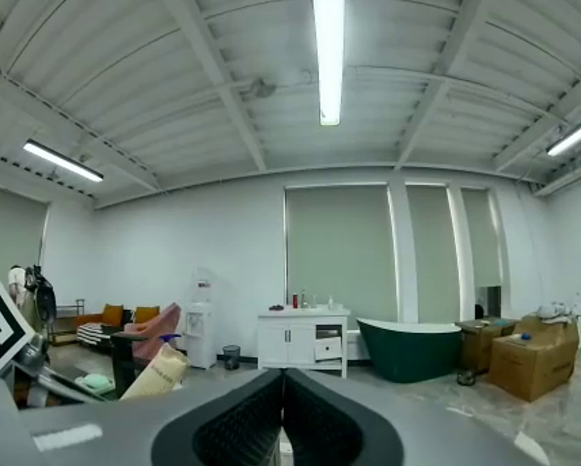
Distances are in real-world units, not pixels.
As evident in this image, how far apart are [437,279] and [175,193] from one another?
13.883 ft

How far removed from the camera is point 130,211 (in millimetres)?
3312

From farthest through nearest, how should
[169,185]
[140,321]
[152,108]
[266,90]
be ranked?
1. [169,185]
2. [140,321]
3. [152,108]
4. [266,90]

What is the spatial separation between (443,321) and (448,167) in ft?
7.042

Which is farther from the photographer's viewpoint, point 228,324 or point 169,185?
point 169,185

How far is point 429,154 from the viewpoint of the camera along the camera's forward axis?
2.585 metres

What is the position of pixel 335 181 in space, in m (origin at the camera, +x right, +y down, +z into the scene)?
(0.653, -0.754, 2.964)

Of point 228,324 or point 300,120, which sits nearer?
point 300,120

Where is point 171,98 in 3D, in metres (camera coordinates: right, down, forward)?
(-1.132, -1.365, 1.726)

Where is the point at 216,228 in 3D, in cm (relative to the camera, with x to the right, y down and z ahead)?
(-109.3, -7.9, 296.2)

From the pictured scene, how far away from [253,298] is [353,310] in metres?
1.354

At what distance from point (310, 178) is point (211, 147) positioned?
1421 mm

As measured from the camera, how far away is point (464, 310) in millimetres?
2195

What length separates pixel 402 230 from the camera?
101.77 inches

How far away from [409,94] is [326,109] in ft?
3.066

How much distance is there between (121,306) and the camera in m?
2.668

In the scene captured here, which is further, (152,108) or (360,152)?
(360,152)

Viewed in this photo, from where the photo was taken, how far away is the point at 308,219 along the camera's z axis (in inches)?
114.41

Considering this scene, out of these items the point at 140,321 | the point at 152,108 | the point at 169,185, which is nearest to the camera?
the point at 152,108

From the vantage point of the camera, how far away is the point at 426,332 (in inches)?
66.44

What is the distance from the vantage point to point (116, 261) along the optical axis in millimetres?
3080

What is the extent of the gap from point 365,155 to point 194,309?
298.2 cm

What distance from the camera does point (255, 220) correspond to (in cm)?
293.1
